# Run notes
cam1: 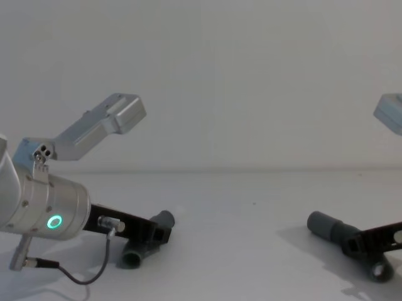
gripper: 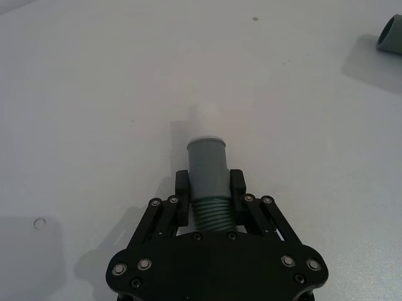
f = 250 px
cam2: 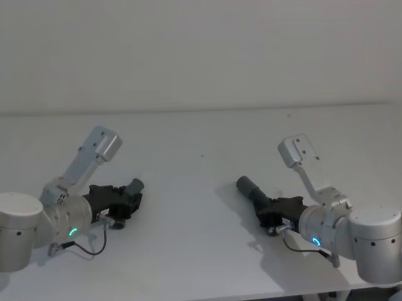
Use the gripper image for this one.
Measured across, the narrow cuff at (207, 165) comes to 2.4 centimeters.
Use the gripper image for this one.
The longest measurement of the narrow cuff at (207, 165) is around 3.9 centimeters.
